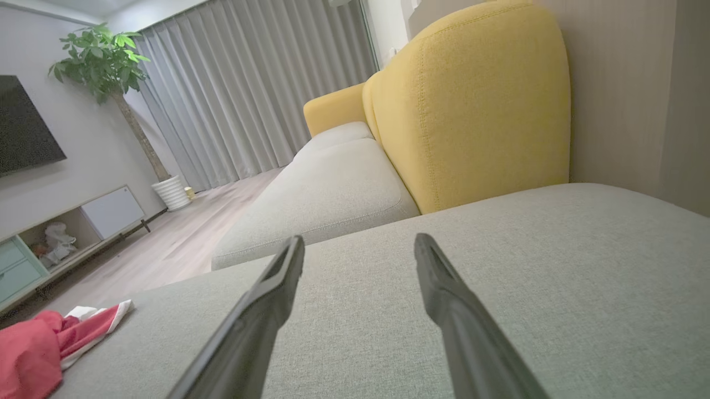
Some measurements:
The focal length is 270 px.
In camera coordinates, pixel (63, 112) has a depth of 244 centimetres.
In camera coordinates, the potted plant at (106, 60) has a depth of 255 centimetres.
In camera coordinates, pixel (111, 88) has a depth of 282 centimetres.
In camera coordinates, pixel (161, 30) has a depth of 325 centimetres.
